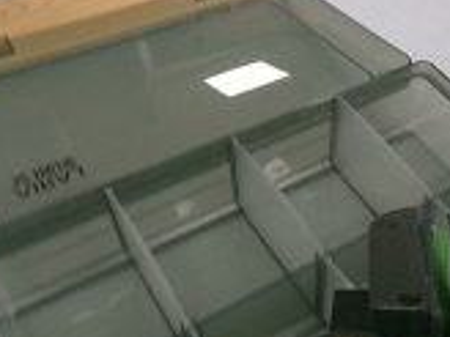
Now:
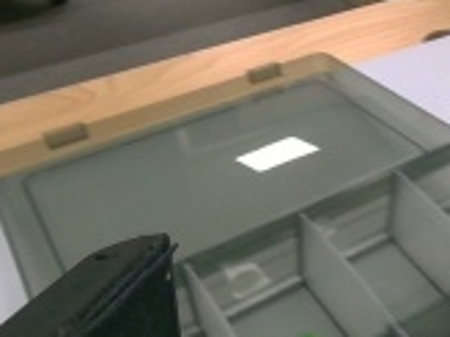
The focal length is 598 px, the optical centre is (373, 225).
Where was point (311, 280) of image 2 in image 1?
[246, 208]
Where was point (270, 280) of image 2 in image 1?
[206, 207]
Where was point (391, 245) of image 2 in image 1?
[333, 173]
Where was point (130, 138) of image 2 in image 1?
[60, 54]
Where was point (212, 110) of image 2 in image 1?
[151, 27]
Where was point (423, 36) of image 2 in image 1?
out of view
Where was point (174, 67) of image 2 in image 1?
out of view
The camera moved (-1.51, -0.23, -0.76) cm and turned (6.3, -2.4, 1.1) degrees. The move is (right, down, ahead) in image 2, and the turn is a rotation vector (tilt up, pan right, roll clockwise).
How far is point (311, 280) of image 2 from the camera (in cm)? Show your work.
Match in image 1: (246, 208)
Lens distortion: small
Corrected for the turn = (246, 208) rotated by (-6.3, 2.4, -1.1) degrees = (272, 276)
Parallax in x = 272 − 311 = -39 px
Pixels from centre = 272 − 373 = -101 px
Depth = (focal length × move right − pixels from centre × move ahead) / parallax = (598 × (-1.51) − (-101) × (-0.76)) / (-39) = (-902.98 − 76.76) / (-39) = -979.74 / (-39) = 25.1 cm
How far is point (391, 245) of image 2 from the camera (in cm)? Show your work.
Match in image 1: (333, 173)
Lens distortion: small
Corrected for the turn = (333, 173) rotated by (-6.3, 2.4, -1.1) degrees = (358, 239)
Parallax in x = 358 − 391 = -33 px
Pixels from centre = 358 − 373 = -15 px
Depth = (focal length × move right − pixels from centre × move ahead) / parallax = (598 × (-1.51) − (-15) × (-0.76)) / (-33) = (-902.98 − 11.4) / (-33) = -914.38 / (-33) = 27.7 cm
